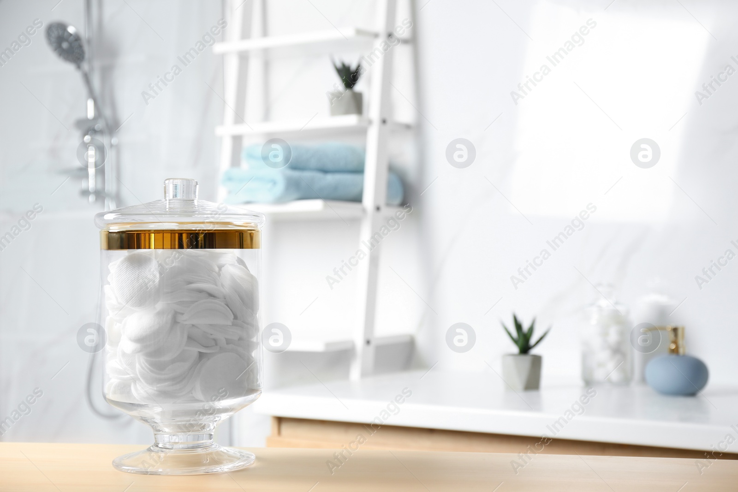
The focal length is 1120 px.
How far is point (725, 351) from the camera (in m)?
2.063
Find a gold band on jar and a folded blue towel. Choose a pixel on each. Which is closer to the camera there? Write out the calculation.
Gold band on jar: at (181, 239), depth ≈ 101.0 cm
Folded blue towel: at (300, 185), depth ≈ 217.4 cm
Depths: 101.0 < 217.4
Closer to the camera: gold band on jar
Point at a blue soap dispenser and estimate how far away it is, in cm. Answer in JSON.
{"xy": [676, 368], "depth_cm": 193.4}
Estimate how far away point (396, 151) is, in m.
2.413
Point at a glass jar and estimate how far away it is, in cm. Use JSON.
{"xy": [181, 324], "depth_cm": 99.9}
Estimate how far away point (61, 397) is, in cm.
213.7
